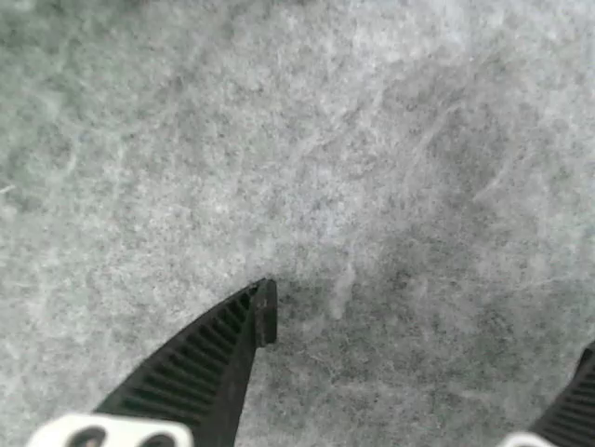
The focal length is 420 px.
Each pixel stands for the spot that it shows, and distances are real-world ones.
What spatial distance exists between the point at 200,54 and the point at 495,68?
0.09 m

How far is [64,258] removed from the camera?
0.12 m

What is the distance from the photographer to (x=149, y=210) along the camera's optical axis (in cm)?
11.7

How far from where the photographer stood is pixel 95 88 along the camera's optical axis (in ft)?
0.37

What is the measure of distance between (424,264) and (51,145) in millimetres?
111

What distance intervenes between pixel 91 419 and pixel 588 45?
0.556 feet

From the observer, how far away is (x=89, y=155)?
0.374 ft

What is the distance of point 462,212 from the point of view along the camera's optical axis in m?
0.13

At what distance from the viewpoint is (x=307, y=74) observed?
0.398 ft

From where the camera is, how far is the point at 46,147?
4.42 inches

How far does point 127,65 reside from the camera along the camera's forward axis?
0.11 meters

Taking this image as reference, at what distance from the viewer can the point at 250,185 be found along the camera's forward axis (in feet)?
0.40

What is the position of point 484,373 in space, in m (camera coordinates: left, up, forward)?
(-0.062, -0.050, 0.137)

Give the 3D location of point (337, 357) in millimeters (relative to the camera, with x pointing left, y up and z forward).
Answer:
(-13, -42, 129)

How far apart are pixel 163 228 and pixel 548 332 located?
127 mm

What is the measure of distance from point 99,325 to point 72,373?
0.01 meters

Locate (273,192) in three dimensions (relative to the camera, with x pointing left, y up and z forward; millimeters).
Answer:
(6, 8, 122)

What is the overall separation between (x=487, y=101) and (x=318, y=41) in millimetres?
55
